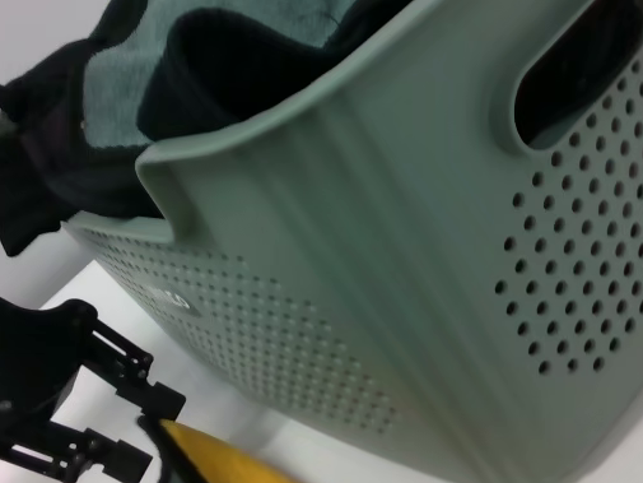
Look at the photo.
Say how much deeper pixel 50,265 sits than pixel 392,259.
53.7 cm
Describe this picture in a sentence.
A grey-green plastic basket with small holes holds dark and greyish fabric on a white surface, with a black gripper at the left and something yellow at the bottom edge.
Which one's further back, the storage box seen at 408,277 or pixel 601,292?
pixel 601,292
Work out how far pixel 87,9 is from the camera's viewpoint.
74.7 cm
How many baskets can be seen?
There is one basket.
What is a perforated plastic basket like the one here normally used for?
It is normally used for holding or carrying laundry.
depth of pixel 390,287
24.7 cm
